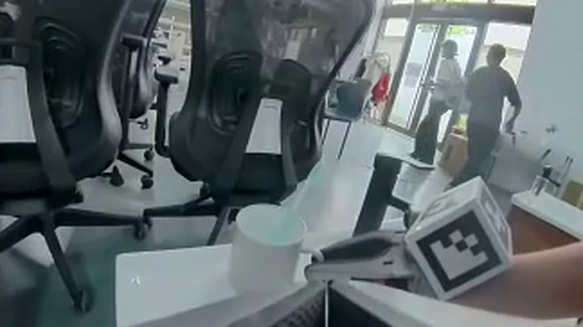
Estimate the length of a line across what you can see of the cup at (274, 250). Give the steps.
Actual size ≈ 7.4 cm
Edges: (233, 245), (299, 254)
Size in pixels = √((299 − 233)² + (254 − 245)²) = 67 px
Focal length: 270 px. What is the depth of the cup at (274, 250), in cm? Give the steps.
Distance from the camera = focal length × actual size ÷ size in pixels = 270 × 7.4 ÷ 67 = 29.8 cm
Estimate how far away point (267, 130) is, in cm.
73.7
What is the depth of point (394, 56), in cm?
534.8
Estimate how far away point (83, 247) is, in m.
0.752
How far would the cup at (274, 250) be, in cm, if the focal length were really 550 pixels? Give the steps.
Distance from the camera = focal length × actual size ÷ size in pixels = 550 × 7.4 ÷ 67 = 60.7 cm
